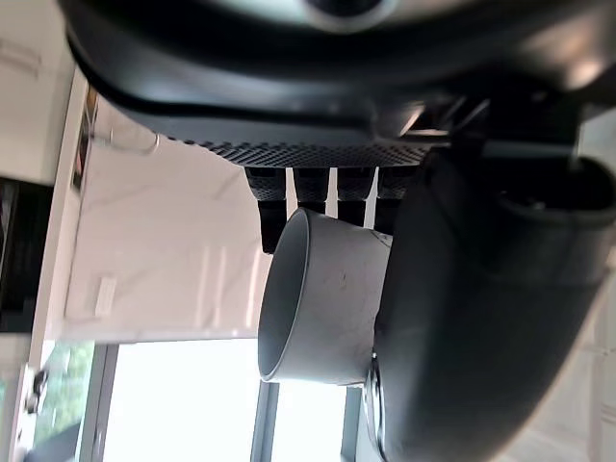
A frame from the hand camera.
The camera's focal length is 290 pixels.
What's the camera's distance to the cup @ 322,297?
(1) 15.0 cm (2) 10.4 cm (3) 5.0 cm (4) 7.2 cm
2
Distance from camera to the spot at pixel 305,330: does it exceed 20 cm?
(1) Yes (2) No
2
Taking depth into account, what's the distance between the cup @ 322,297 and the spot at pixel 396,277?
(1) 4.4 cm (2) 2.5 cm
1
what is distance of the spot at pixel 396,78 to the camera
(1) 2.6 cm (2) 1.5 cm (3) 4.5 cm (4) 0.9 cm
3
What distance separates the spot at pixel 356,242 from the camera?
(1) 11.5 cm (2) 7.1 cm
1
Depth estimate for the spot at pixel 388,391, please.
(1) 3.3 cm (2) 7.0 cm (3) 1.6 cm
2
